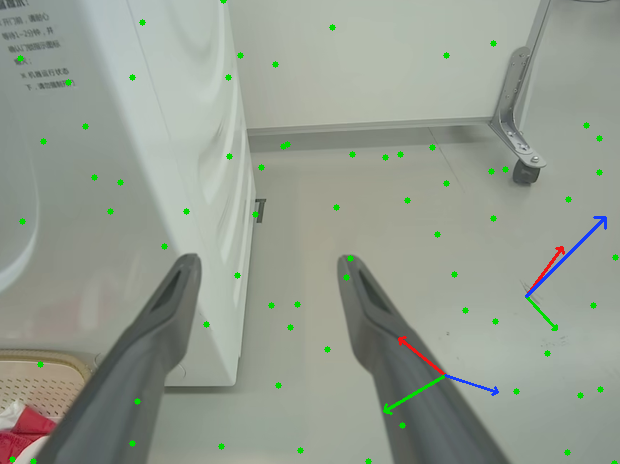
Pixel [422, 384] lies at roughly 0.07 m from the camera.
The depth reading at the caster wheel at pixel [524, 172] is 0.80 m.
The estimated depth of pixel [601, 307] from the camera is 0.59 m.
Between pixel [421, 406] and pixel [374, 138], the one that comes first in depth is pixel [421, 406].
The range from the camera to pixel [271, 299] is 0.58 m.
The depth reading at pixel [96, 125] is 0.18 m.
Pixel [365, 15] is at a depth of 0.70 m.
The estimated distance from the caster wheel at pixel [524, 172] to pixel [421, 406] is 0.85 m.
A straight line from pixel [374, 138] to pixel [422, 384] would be 0.96 m long.
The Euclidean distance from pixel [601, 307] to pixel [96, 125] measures 0.71 m.
